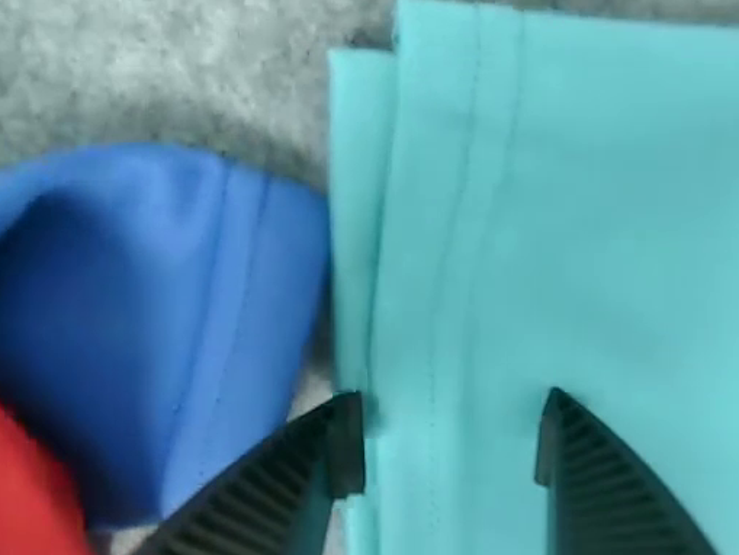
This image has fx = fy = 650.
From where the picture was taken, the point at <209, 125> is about 11.6 cm away.
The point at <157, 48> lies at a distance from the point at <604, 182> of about 7.9 cm.
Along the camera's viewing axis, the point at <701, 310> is 11.7 cm out.
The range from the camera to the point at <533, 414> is 12.5 cm.
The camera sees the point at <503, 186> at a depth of 11.1 cm.
